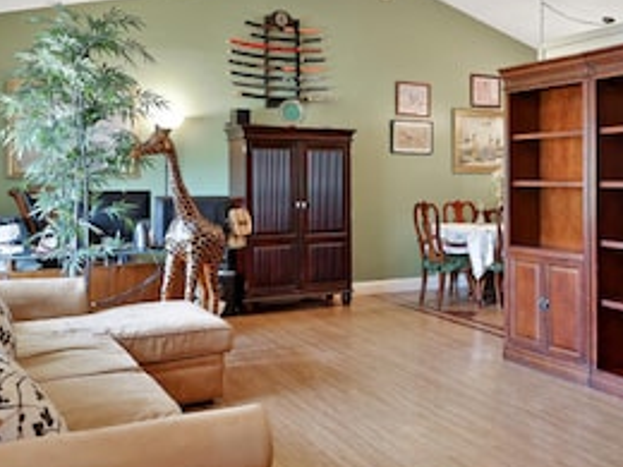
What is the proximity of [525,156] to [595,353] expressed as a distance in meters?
1.48

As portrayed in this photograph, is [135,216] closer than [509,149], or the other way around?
[509,149]

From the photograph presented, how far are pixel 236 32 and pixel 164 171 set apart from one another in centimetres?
158

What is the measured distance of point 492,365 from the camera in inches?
194

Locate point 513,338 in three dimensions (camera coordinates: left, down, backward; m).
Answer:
(-1.38, 0.72, -4.94)

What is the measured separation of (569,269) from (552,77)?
1.22 meters

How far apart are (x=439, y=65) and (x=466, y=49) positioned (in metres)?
0.43

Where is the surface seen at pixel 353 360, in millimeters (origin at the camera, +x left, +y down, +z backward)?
(-317, 869, -5250)

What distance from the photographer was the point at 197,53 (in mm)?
7600

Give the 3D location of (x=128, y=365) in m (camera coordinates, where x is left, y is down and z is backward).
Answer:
(0.77, 0.56, -3.53)

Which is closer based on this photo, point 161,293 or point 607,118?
point 607,118

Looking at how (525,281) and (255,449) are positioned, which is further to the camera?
(525,281)

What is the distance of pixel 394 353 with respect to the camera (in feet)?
17.7

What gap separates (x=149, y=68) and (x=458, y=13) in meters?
3.56

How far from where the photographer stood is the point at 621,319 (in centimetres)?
434

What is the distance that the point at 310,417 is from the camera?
4047 millimetres

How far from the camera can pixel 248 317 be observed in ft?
23.6

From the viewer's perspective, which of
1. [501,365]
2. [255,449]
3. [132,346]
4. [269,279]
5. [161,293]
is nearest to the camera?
[255,449]

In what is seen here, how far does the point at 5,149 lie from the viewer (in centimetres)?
715

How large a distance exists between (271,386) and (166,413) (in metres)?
1.85

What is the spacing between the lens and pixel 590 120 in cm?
414

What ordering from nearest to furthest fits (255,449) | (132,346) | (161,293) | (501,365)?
(255,449) < (132,346) < (501,365) < (161,293)

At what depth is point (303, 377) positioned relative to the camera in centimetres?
487
